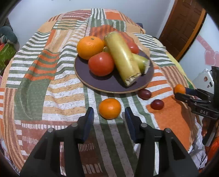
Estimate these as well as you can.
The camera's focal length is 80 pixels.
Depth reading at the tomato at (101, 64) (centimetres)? 14.2
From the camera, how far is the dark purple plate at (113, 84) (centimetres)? 16.1
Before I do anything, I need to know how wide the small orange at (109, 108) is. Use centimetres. 3.4
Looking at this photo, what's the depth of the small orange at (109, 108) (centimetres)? 11.6
